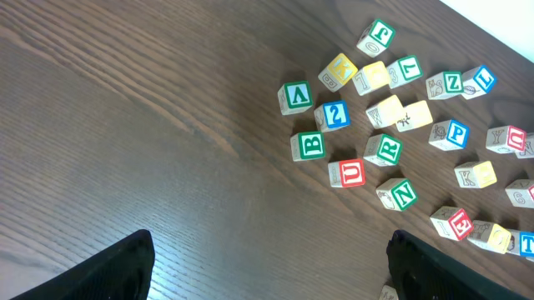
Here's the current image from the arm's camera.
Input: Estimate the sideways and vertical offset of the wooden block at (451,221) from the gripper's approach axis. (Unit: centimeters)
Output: 22.5 centimeters to the right; 15.2 centimeters down
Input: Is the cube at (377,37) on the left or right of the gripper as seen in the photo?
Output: right
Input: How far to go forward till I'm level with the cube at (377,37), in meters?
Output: around 0.296 meters
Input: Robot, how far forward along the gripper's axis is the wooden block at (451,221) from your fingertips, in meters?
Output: around 0.189 meters
